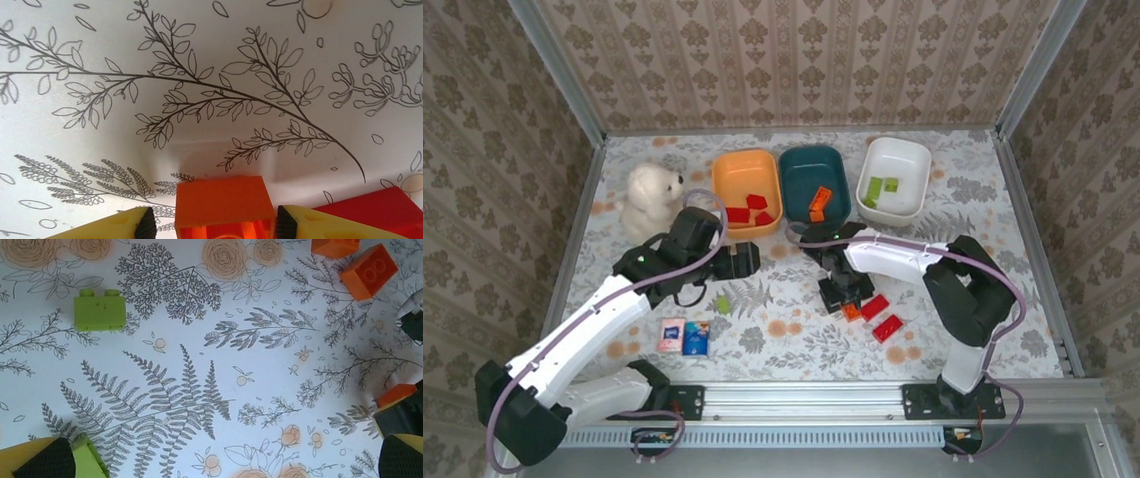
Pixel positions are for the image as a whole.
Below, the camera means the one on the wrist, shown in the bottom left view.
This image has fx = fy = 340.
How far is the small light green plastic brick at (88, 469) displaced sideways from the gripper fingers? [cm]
Left: 8.2 cm.
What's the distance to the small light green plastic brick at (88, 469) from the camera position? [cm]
20.4 cm.
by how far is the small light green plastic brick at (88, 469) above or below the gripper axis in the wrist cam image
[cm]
Down: 9.4 cm.
